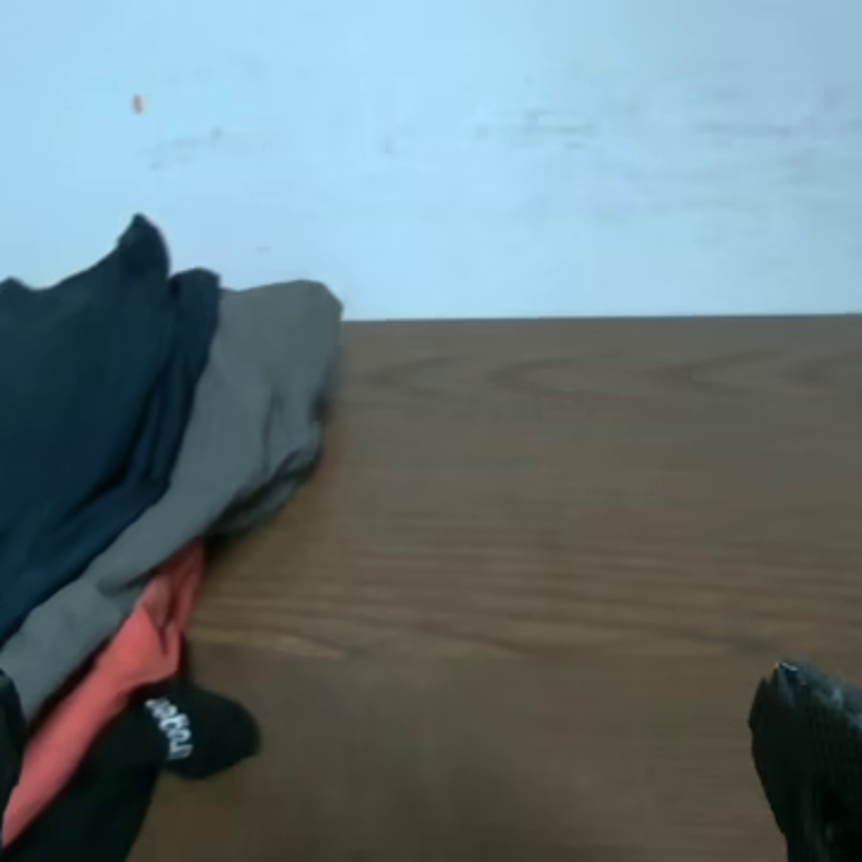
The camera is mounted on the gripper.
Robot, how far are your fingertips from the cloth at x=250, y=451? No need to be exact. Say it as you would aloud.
Twenty-nine centimetres.
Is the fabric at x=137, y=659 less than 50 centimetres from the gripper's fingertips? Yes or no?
Yes.
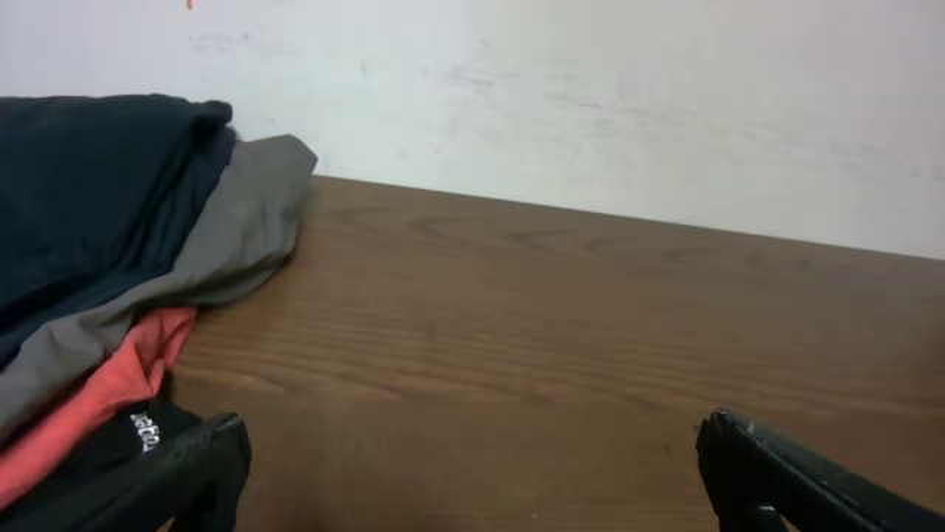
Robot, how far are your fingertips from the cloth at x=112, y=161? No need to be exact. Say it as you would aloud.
Forty centimetres.
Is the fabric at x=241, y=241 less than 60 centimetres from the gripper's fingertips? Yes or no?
Yes.
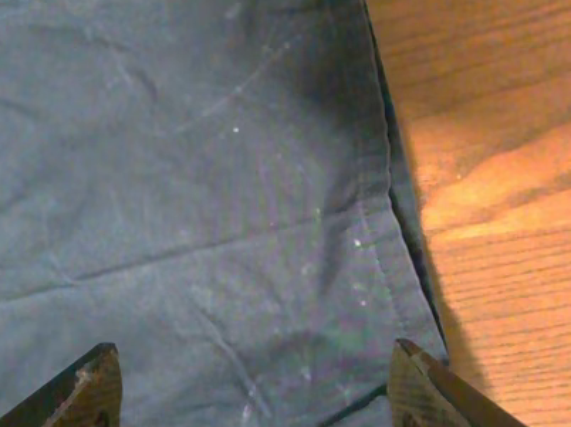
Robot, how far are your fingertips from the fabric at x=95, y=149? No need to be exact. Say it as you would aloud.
Seventeen centimetres.
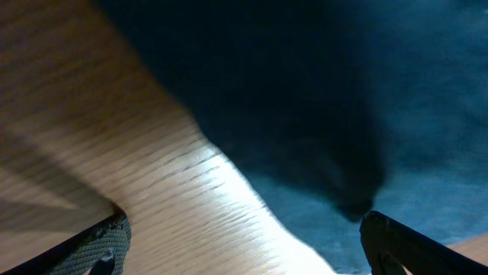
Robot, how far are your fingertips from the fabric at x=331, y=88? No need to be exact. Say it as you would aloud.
Six centimetres.
